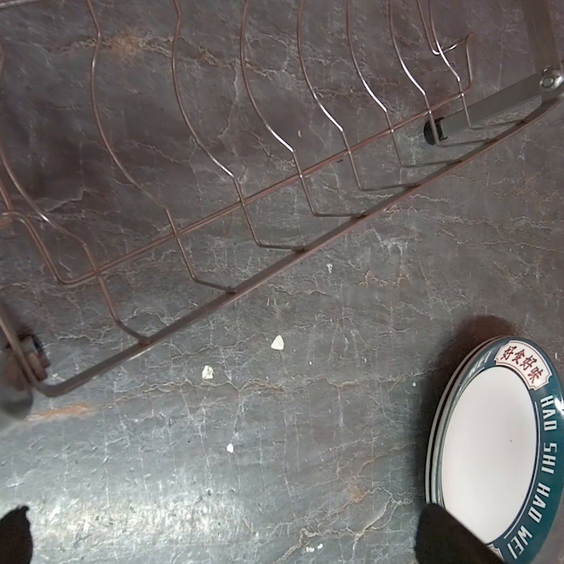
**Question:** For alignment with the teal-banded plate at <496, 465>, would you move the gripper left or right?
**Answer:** It's right for the teal-banded plate at <496, 465>.

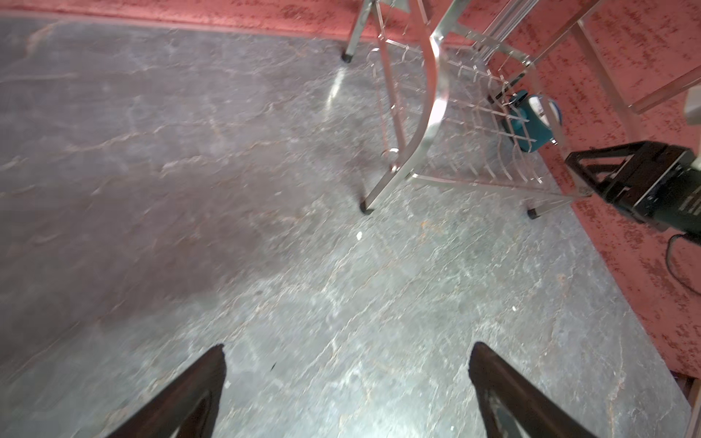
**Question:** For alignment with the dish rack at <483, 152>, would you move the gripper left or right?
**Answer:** It's right for the dish rack at <483, 152>.

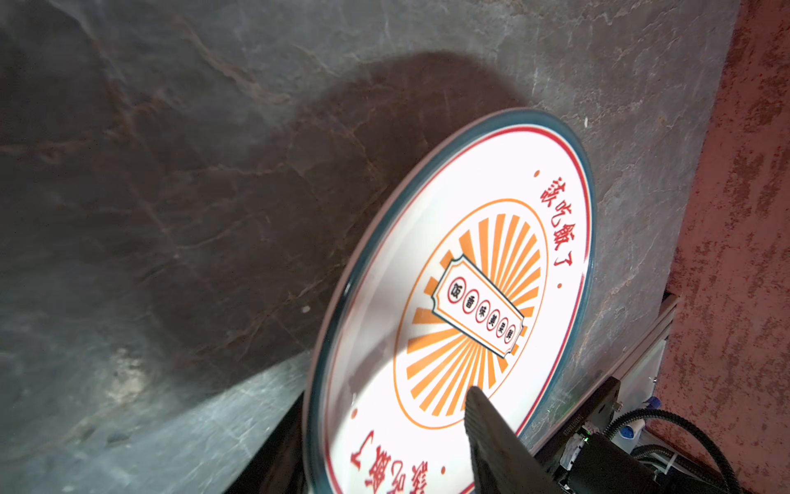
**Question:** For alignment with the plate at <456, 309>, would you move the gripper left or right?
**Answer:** It's right for the plate at <456, 309>.

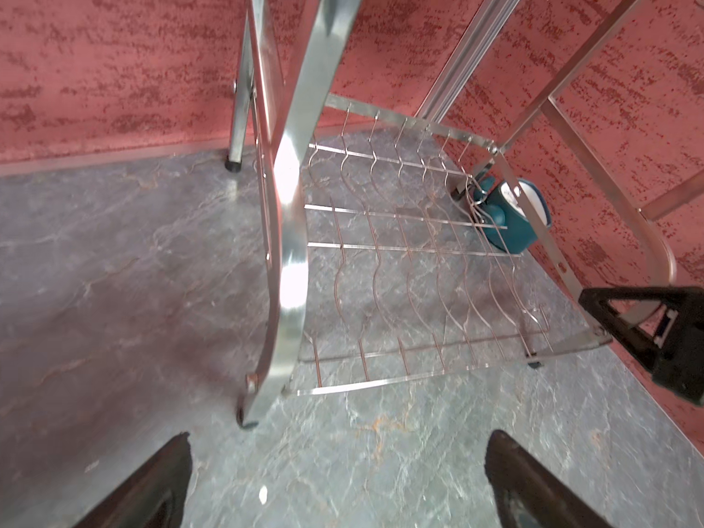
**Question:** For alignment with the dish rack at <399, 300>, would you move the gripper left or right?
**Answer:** It's right for the dish rack at <399, 300>.

